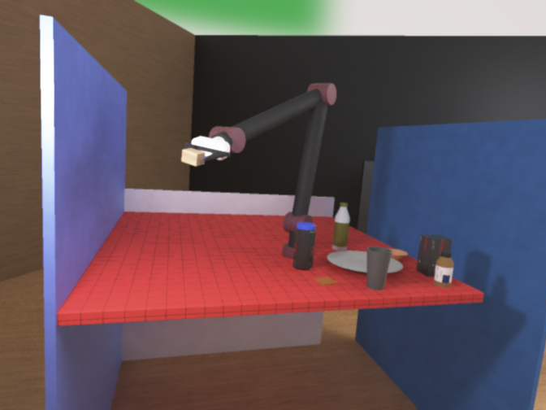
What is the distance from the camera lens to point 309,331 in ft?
7.661

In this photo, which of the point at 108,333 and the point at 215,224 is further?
the point at 215,224

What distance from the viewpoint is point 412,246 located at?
1.883 meters

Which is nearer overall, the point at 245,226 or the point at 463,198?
the point at 463,198

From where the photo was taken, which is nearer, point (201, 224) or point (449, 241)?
point (449, 241)

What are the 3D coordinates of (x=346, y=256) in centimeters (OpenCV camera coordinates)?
(26.2, 18.5, 137.1)

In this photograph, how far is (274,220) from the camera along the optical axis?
2021 mm

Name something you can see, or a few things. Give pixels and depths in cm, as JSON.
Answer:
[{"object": "plate", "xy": [357, 261], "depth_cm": 134.3}, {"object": "box", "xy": [431, 252], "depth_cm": 122.2}, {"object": "jar", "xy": [304, 246], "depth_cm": 120.2}, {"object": "block", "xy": [192, 156], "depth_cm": 90.7}]

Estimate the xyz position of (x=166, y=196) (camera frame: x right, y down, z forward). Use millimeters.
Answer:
(-535, -43, 2008)

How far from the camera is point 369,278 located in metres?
1.087

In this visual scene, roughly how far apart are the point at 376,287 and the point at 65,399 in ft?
2.675

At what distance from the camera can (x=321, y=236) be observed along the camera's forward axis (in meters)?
1.717

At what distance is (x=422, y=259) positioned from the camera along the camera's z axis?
4.134ft

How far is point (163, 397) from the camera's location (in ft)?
5.943

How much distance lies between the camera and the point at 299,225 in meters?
1.206

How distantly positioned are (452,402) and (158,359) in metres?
1.461

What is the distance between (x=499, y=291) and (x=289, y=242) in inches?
30.87

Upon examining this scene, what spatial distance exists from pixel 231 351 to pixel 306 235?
131.5 centimetres
